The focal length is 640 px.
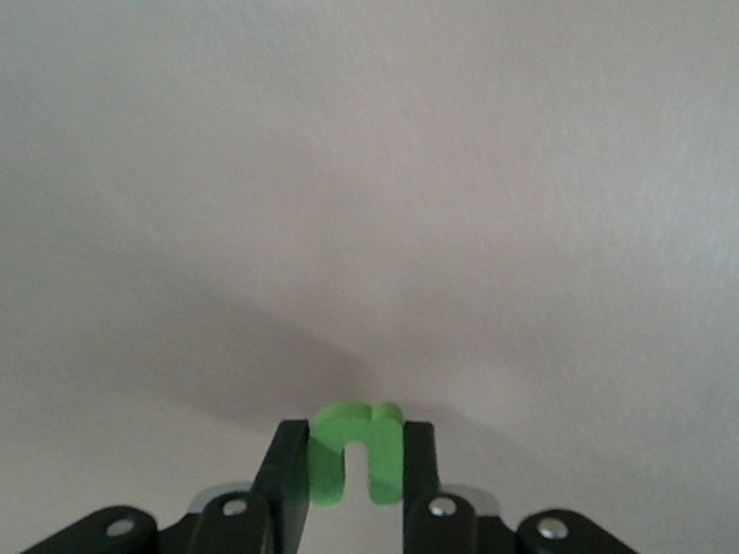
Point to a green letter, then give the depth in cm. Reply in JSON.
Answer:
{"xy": [386, 455], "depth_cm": 14.5}

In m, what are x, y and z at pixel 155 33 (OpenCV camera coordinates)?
(-0.056, -0.064, 0.165)

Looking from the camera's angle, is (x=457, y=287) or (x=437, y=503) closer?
(x=437, y=503)

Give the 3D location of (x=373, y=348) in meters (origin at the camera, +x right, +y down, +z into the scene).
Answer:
(0.001, 0.020, 0.180)

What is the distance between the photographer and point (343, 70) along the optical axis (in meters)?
0.164

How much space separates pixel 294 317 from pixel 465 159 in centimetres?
6.4

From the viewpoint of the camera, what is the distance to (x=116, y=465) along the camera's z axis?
194 millimetres

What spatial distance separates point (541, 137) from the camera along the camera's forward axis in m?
0.163

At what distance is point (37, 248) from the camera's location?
0.181 metres

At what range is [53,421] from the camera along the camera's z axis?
193mm

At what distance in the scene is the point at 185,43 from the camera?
165 mm

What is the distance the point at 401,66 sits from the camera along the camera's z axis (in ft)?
0.532

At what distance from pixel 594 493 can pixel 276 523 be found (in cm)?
10.1

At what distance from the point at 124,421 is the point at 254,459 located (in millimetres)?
40

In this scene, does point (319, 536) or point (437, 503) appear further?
point (319, 536)

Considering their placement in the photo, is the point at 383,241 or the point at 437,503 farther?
the point at 383,241

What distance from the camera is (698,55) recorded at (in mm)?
155

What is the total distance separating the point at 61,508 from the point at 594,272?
0.171m
